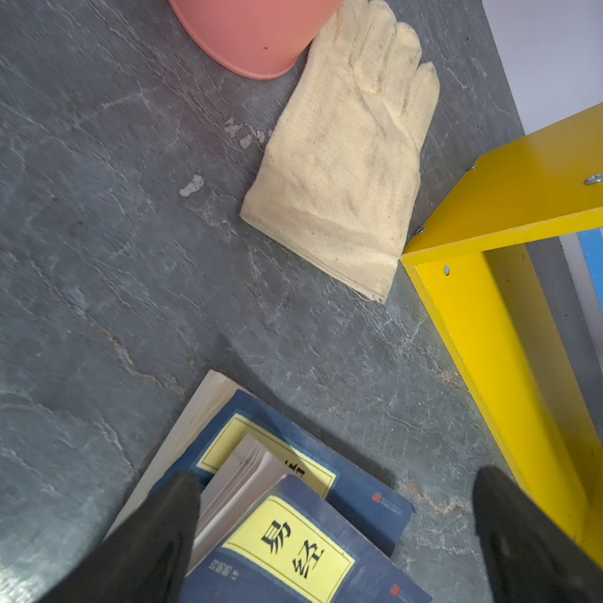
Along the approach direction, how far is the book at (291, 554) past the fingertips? 0.049 metres
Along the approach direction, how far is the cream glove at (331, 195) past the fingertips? 0.198 metres
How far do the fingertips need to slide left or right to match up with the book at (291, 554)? left 0.020 metres
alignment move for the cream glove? right 0.005 metres, up 0.037 metres
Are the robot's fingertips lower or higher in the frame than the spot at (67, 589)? higher
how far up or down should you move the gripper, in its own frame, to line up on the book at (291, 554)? down 0.119 metres
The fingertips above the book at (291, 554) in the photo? yes
